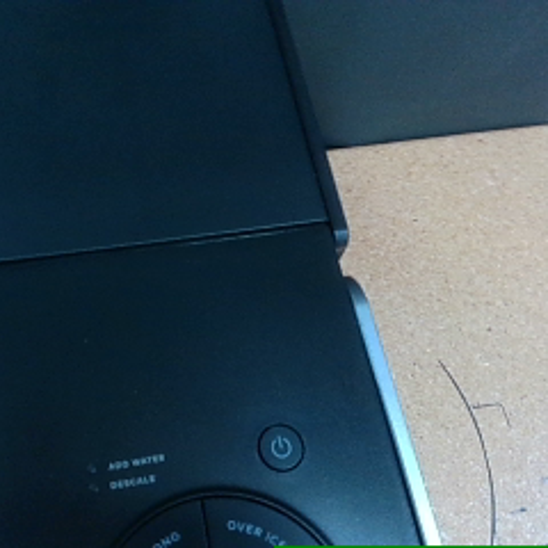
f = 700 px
Estimate the power button located at (279, 441)'s real width, not how big it looks in the image. Measure in cm.
Roughly 1.2 centimetres.
depth of the power button located at (279, 441)
Measure in cm.
Looks like 18.8 centimetres.
